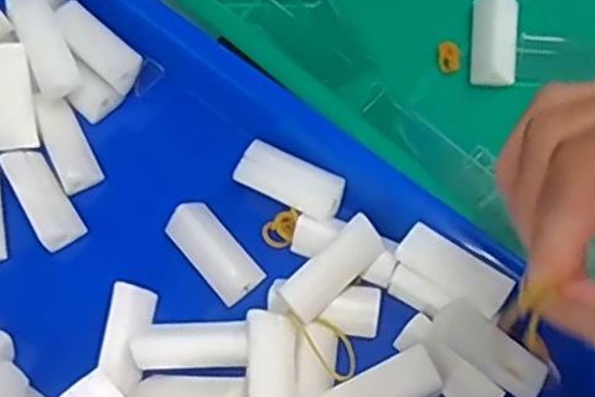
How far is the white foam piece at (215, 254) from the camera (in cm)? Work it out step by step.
Edges: (176, 207), (249, 293)
Actual size ≈ 4.8 cm
Apparent size = √((249 − 176)² + (293 − 207)²) = 113 px
Focal length ≈ 740 px
Depth = focal length × actual size / apparent size = 740 × 4.8 / 113 = 31.4 cm
